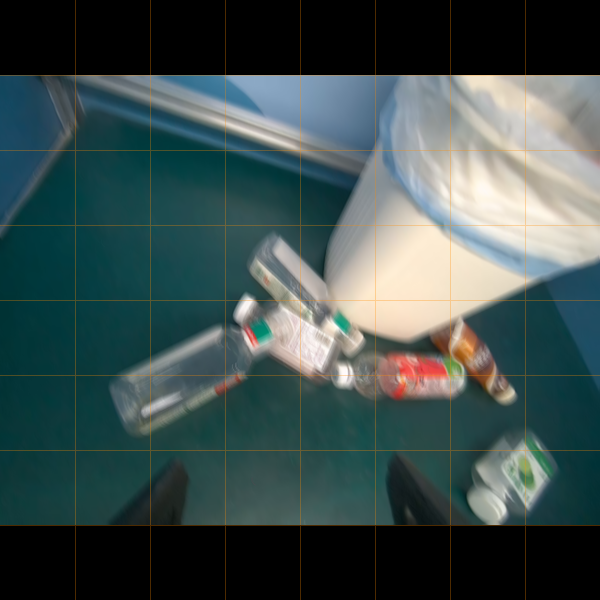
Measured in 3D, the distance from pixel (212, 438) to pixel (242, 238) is 30.1 centimeters.
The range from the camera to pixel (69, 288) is 31.1 centimeters.
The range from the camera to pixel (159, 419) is 23.0 centimeters.
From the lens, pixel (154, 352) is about 30.8 centimeters away.
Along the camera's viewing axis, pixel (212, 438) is 28.4 centimeters out.
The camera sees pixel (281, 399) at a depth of 33.5 centimeters.
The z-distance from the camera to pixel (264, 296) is 40.5 centimeters.
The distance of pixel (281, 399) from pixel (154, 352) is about 17.7 centimeters.
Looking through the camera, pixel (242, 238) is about 44.6 centimeters away.
